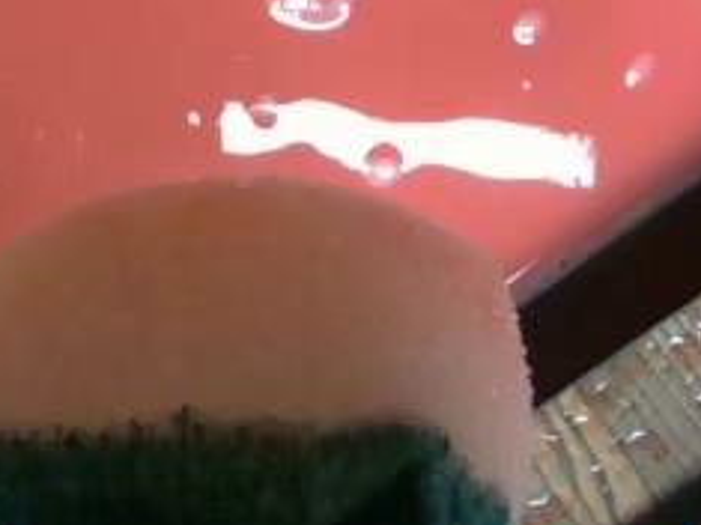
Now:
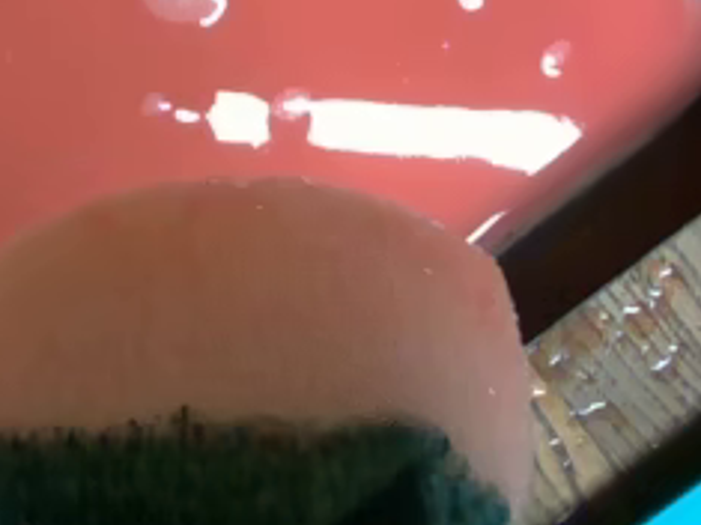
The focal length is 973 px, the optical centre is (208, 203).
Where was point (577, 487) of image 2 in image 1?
[615, 514]
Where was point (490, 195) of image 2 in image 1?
[547, 223]
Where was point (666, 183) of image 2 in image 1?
out of view
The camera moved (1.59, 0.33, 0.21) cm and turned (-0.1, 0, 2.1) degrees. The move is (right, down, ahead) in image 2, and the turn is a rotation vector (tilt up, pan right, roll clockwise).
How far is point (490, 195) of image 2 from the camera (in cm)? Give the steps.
In image 1: (547, 223)
Lens distortion: small
Without the rotation = (547, 223) rotated by (0.1, 0, -2.1) degrees = (547, 209)
Parallax in x = 547 − 490 = 57 px
Pixels from centre = 547 − 208 = 339 px
Depth = (focal length × move right − pixels from centre × move ahead) / parallax = (973 × 1.59 − 339 × 0.21) / 57 = (1547.07 − 71.19) / 57 = 1475.88 / 57 = 25.9 cm
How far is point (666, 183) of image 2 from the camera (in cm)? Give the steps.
In image 1: out of view, so can't triangulate
Depth ≈ 23.3 cm
